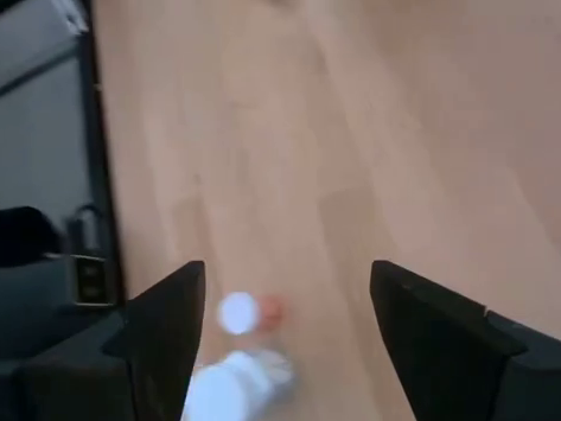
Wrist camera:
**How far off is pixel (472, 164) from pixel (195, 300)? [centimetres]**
Roughly 26.3 centimetres

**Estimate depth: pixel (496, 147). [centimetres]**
Roughly 28.5 centimetres

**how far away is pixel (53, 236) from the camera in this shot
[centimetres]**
Roughly 37.9 centimetres

